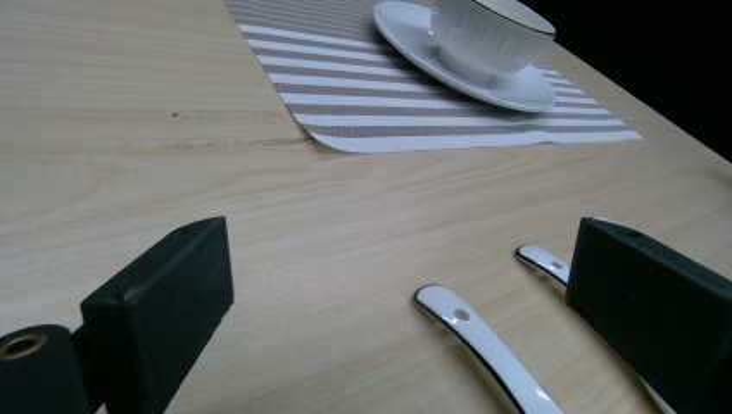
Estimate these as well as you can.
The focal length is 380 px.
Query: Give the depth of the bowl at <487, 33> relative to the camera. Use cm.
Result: about 30.3 centimeters
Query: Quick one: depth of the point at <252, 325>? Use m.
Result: about 0.129 meters
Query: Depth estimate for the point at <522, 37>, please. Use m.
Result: about 0.302 meters
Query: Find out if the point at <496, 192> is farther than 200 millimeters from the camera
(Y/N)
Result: Y
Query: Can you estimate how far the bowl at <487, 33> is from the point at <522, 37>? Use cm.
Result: about 2.8 centimeters
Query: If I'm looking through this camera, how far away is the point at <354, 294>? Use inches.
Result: about 6.0 inches
